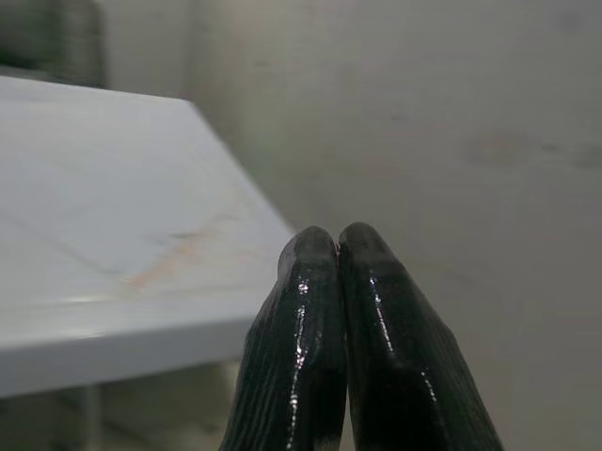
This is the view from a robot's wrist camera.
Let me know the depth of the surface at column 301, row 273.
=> 7.1 centimetres.
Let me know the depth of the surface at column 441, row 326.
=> 6.6 centimetres.
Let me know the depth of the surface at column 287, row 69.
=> 92.6 centimetres.
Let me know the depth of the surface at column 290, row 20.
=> 91.1 centimetres.
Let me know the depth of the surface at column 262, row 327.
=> 6.5 centimetres.
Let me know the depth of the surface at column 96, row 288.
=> 27.1 centimetres.
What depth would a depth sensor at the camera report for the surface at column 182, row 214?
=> 39.5 centimetres.
